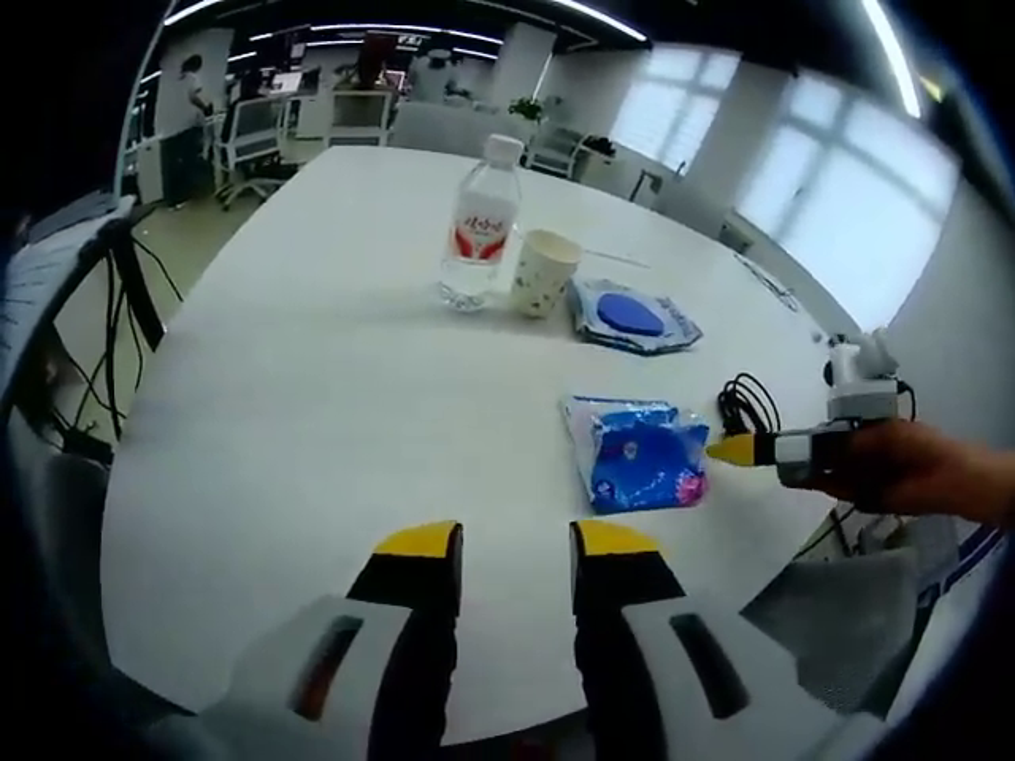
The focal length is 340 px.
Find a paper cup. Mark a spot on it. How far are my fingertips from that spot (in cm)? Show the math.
Where the fingertips would meet: at (510, 506), depth: about 12.4 cm
Paper cup: at (547, 262), depth: about 30.5 cm
Ahead = object depth - fingertip depth = 30.5 - 12.4 = 18.1 cm
Right of the fingertips: about 3.2 cm
Down from the fingertips: about -16.0 cm
Total distance = sqrt(ahead^2 + right^2 + down^2) = sqrt(18.1^2 + 3.2^2 + (-16.0)^2) = 24.4 cm
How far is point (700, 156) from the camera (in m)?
2.371
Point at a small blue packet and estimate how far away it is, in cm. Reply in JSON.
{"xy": [639, 447], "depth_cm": 25.5}
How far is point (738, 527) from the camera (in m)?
0.251
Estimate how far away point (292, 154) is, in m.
2.741
